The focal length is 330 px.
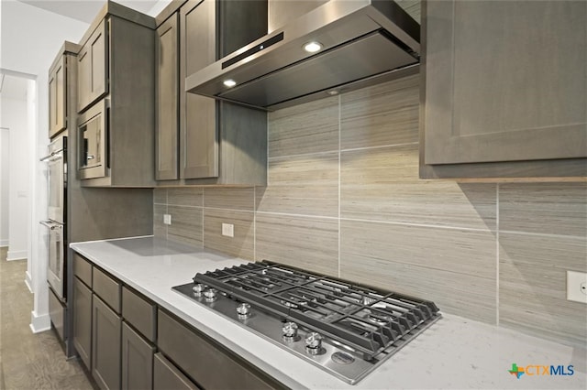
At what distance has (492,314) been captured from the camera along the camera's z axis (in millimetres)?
1020

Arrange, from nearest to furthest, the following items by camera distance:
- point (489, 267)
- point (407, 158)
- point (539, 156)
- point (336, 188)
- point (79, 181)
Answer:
point (539, 156)
point (489, 267)
point (407, 158)
point (336, 188)
point (79, 181)

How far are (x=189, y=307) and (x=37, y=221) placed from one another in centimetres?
294

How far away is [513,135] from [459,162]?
12 cm

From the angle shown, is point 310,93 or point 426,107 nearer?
point 426,107

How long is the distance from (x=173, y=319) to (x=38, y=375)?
193cm

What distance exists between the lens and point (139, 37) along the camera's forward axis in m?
2.12

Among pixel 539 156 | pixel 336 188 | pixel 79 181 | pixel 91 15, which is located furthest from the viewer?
pixel 91 15

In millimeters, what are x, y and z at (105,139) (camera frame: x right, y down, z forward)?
(-1213, -357, 2113)

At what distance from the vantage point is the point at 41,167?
10.4 feet

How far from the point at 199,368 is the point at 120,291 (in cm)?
81

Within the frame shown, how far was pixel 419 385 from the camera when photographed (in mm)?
710

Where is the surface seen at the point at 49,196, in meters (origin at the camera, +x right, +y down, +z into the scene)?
(-2.22, 0.01, 2.99)

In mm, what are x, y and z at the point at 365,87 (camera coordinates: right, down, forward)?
(296, -443, 1349)

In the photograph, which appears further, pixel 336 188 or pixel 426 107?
pixel 336 188

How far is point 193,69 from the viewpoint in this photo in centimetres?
176

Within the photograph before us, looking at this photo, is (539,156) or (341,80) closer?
(539,156)

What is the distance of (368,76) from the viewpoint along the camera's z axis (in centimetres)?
125

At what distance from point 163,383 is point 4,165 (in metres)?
7.57

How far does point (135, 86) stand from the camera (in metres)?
2.13

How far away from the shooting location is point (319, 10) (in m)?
0.91

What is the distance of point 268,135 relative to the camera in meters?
1.82

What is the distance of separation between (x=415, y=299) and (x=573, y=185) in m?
0.57
